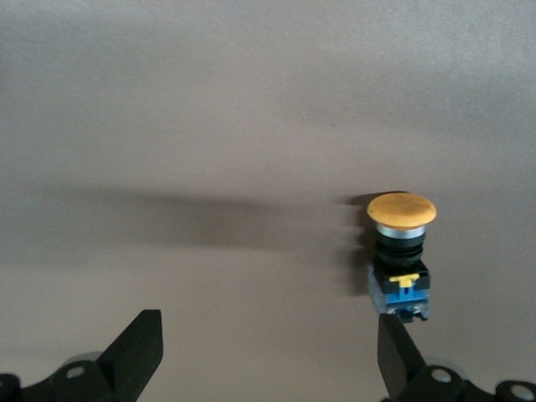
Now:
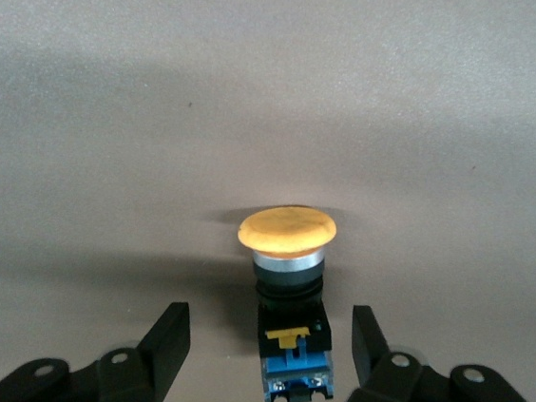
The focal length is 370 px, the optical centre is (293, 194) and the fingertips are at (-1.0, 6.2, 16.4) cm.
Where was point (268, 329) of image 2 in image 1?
[390, 275]
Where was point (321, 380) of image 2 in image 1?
[419, 309]
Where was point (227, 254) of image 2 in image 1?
[352, 225]
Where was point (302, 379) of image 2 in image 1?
[407, 308]
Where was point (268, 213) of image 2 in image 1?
[387, 198]
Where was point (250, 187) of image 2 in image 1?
[370, 180]
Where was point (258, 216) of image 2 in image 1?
[379, 200]
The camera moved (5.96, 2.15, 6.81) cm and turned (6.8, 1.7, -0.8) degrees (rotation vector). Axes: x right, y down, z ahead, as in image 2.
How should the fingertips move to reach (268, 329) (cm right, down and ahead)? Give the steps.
Same point in image 1: (390, 275)
Lens distortion: small
Corrected for the turn = (390, 275) rotated by (-6.8, -1.7, 0.8) degrees = (380, 323)
Parallax in x = 380 - 268 = 112 px
Pixels from centre = 380 - 293 = 87 px
Depth = (focal length * move right - pixels from centre * move ahead) / parallax = (370 * 5.96 - 87 * 6.81) / 112 = (2205.2 - 592.47) / 112 = 1612.73 / 112 = 14.4 cm
Right of the camera = (x - centre x) * depth / focal length = (268 - 293) * 14.4 / 370 = -1.0 cm
Down from the camera = (y - centre y) * depth / focal length = (329 - 194) * 14.4 / 370 = 5.3 cm
From the fingertips = (right, down, depth) - fingertips = (-1.0, 5.3, 14.4) - (-1.0, 6.2, 16.4) = (0.0, -0.9, -2.0) cm
Would closing now pinch that exact spot? maybe
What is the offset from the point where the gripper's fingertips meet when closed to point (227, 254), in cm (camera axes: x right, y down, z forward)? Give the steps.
Same point in image 1: (352, 225)
Lens distortion: small
Corrected for the turn = (352, 225) rotated by (-6.8, -1.7, 0.8) degrees = (341, 270)
Parallax in x = 341 - 227 = 114 px
Pixels from centre = 341 - 293 = 48 px
Depth = (focal length * move right - pixels from centre * move ahead) / parallax = (370 * 5.96 - 48 * 6.81) / 114 = (2205.2 - 326.88) / 114 = 1878.32 / 114 = 16.5 cm
Right of the camera = (x - centre x) * depth / focal length = (227 - 293) * 16.5 / 370 = -2.9 cm
Down from the camera = (y - centre y) * depth / focal length = (254 - 194) * 16.5 / 370 = 2.7 cm
From the fingertips = (right, down, depth) - fingertips = (-2.9, 2.7, 16.5) - (-1.0, 6.2, 16.4) = (-1.9, -3.5, 0.1) cm
Would closing now pinch that exact spot? no
